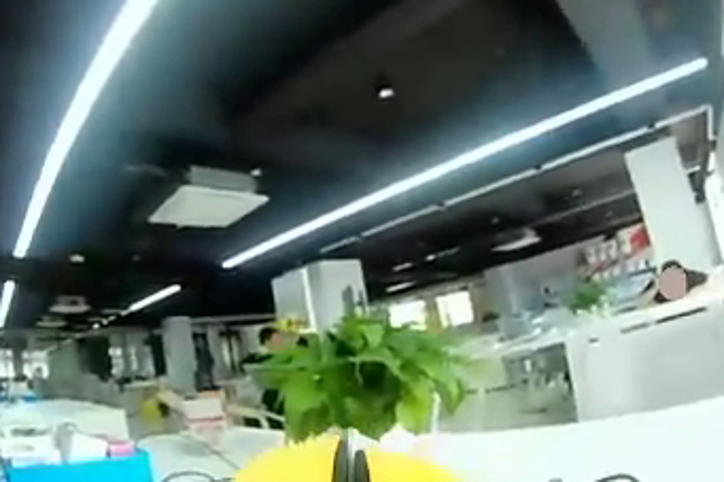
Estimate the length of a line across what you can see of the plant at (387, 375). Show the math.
Actual size ~ 32.2 cm
Endpoints: (268, 375), (461, 375)
Size in pixels = 461 - 268 = 193 px
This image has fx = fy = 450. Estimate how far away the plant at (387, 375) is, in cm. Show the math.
Depth = focal length * actual size / size in pixels = 450 * 32.2 / 193 = 75.1 cm
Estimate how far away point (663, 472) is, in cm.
43.9
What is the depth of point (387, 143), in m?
3.821
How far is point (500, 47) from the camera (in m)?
2.863
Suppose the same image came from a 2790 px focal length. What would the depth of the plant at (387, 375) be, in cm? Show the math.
Depth = focal length * actual size / size in pixels = 2790 * 32.2 / 193 = 465.5 cm
